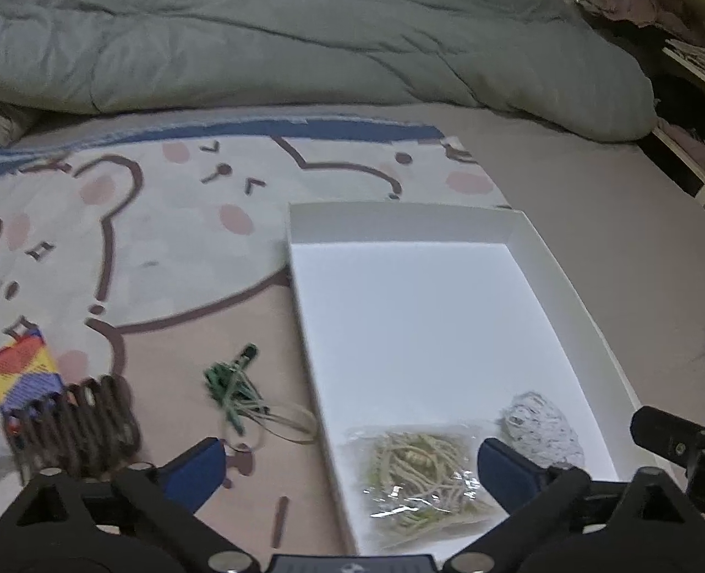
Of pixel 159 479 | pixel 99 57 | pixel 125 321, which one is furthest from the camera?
pixel 99 57

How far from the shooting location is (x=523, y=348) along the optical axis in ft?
1.235

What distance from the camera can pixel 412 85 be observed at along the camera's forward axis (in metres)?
0.719

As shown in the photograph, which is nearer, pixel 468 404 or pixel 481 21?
pixel 468 404

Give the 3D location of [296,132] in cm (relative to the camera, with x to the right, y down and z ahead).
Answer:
(-7.6, -21.6, 54.4)

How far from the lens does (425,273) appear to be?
1.363 feet

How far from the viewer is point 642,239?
638mm

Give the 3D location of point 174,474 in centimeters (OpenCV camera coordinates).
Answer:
(-5.0, 5.0, 9.7)

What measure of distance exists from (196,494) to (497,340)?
32.9 cm

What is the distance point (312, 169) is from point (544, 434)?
389 millimetres

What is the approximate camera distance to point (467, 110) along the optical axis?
0.790 m

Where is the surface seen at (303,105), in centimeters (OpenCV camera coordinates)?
(-8.1, -30.9, 64.9)

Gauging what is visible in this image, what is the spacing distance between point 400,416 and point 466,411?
5.9 cm

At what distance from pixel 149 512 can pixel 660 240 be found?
35.84 inches

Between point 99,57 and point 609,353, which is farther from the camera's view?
point 99,57

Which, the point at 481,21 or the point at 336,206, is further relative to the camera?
the point at 481,21

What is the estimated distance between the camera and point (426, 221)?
43.0 centimetres

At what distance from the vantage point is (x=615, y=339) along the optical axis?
1.449ft

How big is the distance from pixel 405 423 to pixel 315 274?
162mm

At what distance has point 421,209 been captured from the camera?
1.380 ft

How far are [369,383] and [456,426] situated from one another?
0.078 meters

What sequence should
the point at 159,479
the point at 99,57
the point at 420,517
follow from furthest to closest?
1. the point at 99,57
2. the point at 420,517
3. the point at 159,479

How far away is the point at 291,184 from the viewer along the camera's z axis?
469mm
